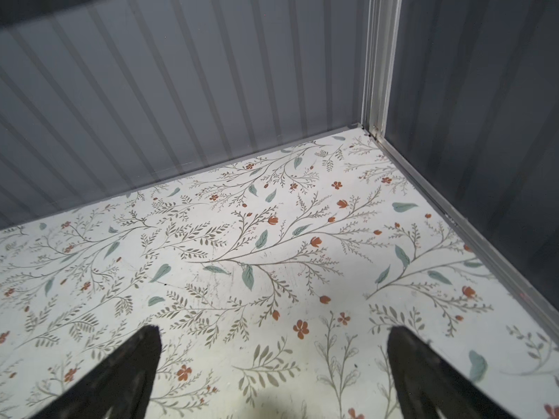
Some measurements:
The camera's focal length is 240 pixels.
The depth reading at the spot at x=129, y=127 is 430 mm.
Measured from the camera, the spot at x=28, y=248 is 420 mm away.
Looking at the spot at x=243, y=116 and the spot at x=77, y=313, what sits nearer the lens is the spot at x=77, y=313.
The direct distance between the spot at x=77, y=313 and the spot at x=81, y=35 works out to 370 mm.
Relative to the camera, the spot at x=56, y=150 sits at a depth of 431 mm.
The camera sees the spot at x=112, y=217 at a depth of 433 mm.
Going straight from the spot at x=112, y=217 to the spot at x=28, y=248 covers 156 mm.
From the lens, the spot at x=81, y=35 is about 334 mm away.
